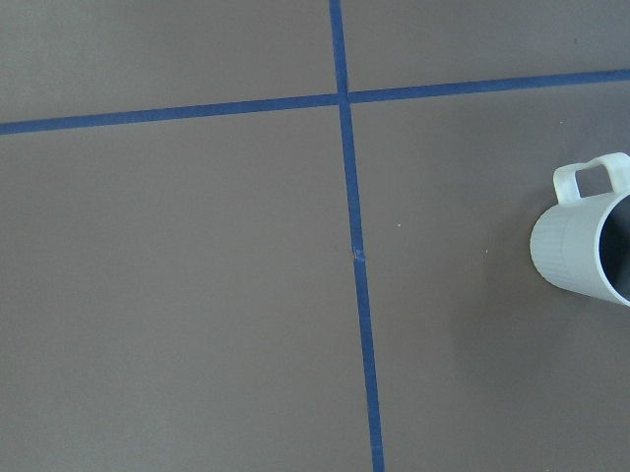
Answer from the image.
Looking at this photo, what's the depth of the spot at (369, 37) (inches)? Digits only.
Answer:
15.5
What's the distance to the spot at (389, 412) from the camera position (inches)? Digits only.
Answer:
15.5
How far does the spot at (280, 308) lie from the point of view of this shot (inches)? Digits only.
Answer:
15.4
What's the spatial distance between the spot at (369, 37) and the spot at (280, 308) (inches)? Digits only.
Answer:
9.6
Give me the range from the camera to the spot at (619, 430). [inches] Digits only.
Answer:
15.5
